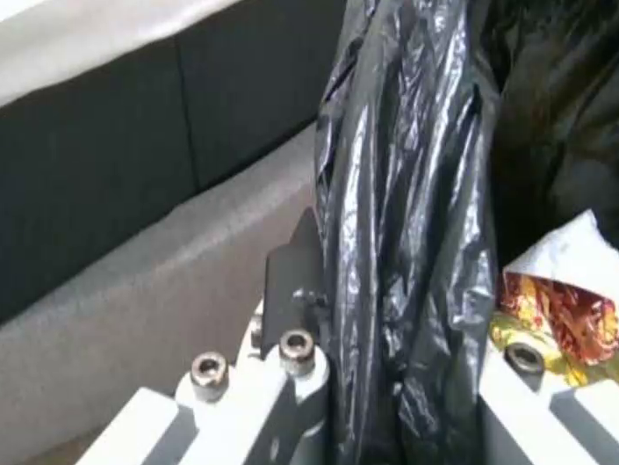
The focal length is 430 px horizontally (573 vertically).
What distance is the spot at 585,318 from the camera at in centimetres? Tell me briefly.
It's about 21.7cm away.

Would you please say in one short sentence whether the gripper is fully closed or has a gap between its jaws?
The gripper is partly open, with a gap between its jaws.

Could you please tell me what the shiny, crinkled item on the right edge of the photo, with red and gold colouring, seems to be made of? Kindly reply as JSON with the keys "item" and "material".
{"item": "shiny crinkled red and gold item", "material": "foil or foil-like plastic"}

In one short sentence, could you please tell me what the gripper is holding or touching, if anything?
The gripper appears to be holding a bunched-up piece of shiny black plastic, like a bin bag.

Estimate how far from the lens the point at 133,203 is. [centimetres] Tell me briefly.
Its depth is about 33.3cm.

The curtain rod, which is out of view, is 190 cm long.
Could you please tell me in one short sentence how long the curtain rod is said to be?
The curtain rod is said to be 190 cm long.

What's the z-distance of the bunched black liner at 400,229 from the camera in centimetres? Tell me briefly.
I'd say 10.2cm.

